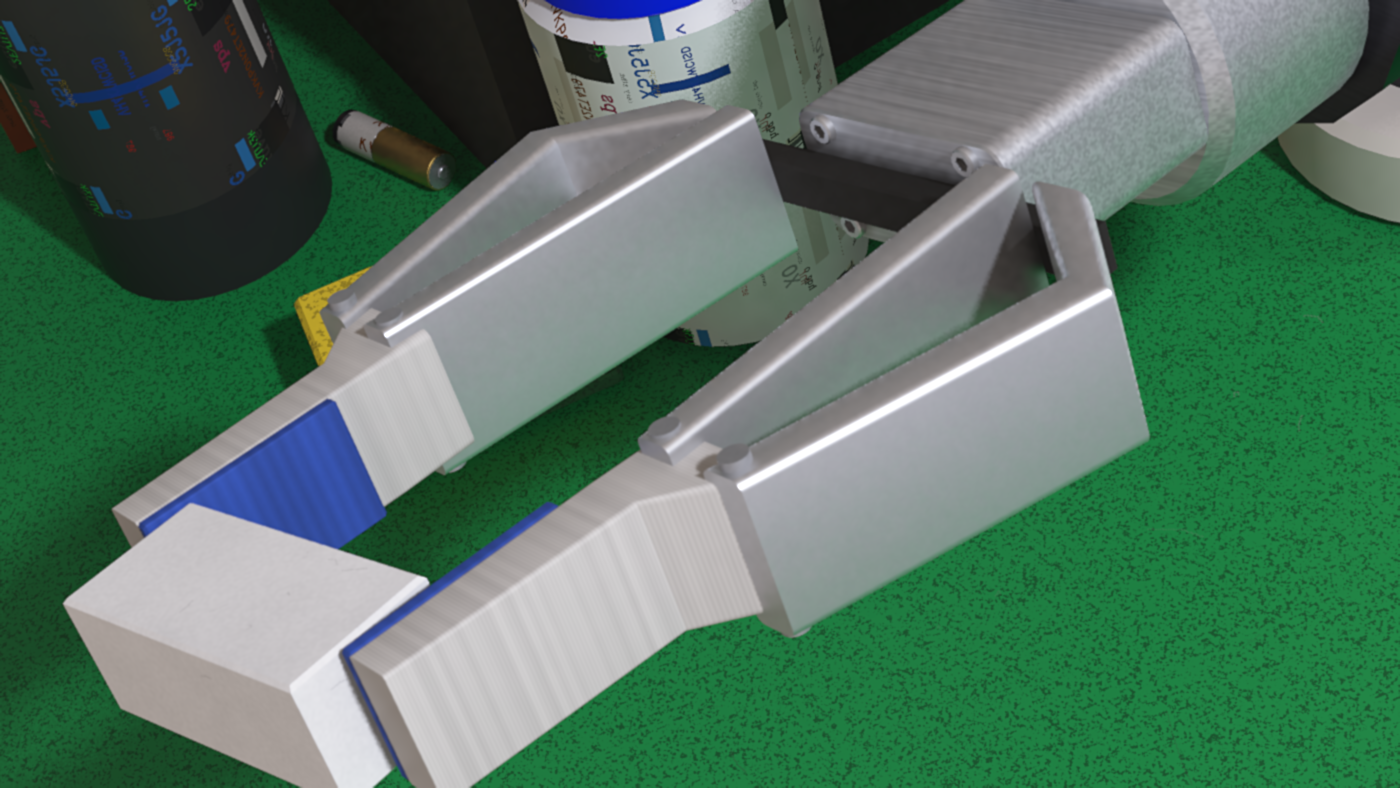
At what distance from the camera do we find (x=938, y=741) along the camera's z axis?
2.205ft

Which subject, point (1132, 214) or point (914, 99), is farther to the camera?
point (1132, 214)

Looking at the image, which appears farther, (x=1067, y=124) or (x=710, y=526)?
(x=1067, y=124)

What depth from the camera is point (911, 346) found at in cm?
35.4

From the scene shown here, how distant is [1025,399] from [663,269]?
0.096 m

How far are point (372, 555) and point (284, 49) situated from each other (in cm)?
26.5

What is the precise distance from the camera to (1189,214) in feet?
2.576

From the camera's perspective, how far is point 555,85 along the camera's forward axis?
2.381ft

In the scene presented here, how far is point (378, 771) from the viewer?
0.325m

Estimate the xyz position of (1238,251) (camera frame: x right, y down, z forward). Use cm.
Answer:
(16.8, -4.5, 77.0)

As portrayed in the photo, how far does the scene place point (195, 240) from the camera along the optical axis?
2.750 ft

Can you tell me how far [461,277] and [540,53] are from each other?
34.1 cm

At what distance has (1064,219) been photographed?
1.140ft

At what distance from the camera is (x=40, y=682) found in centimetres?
75.4

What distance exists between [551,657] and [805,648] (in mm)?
385

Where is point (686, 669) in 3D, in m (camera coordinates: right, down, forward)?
(-0.004, 0.079, 0.706)

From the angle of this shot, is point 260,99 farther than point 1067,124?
Yes
